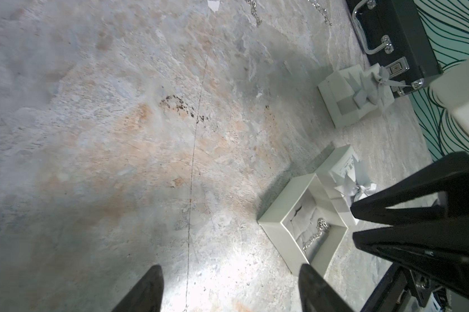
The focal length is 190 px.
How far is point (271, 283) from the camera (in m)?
0.19
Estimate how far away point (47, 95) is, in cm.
13.0
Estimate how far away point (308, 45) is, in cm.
30.5
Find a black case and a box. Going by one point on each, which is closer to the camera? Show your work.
Black case: pixel (393, 19), depth ≈ 36.7 cm
Box: pixel (305, 184), depth ≈ 20.3 cm
Compare the depths: 20.3 < 36.7
Closer: box
